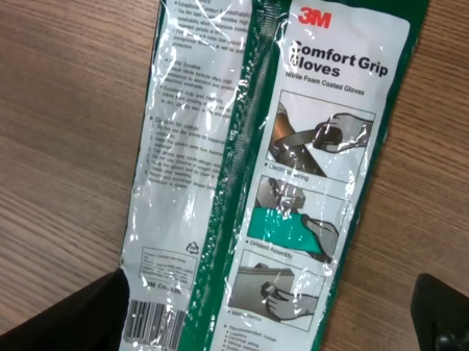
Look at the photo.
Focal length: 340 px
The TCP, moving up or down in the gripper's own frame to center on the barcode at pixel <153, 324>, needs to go 11.1 cm down.
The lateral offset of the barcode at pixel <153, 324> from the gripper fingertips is 7.5 cm to the left.
